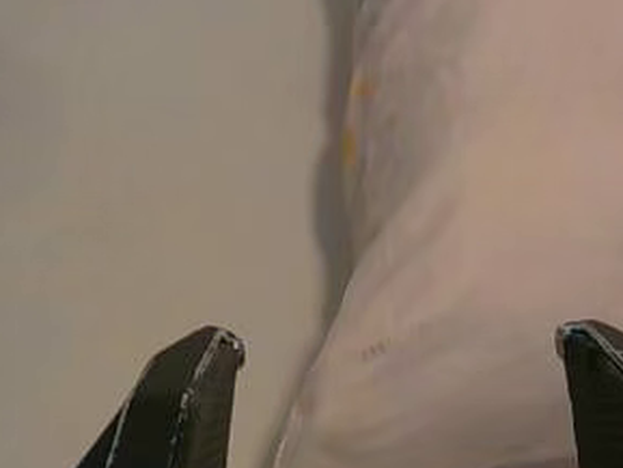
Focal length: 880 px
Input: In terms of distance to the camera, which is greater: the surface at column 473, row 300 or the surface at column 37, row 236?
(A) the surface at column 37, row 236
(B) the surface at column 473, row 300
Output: (A)
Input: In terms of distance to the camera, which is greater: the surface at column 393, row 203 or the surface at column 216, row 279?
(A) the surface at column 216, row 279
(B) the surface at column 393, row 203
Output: (A)
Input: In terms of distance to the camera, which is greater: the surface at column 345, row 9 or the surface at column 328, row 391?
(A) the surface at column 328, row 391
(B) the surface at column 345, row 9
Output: (B)
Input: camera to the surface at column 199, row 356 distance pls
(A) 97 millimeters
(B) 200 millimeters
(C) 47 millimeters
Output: (A)
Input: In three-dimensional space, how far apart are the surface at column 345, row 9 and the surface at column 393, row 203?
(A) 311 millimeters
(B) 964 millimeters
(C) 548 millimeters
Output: (A)
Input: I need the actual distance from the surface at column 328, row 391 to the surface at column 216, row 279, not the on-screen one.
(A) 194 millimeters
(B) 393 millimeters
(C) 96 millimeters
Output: (A)
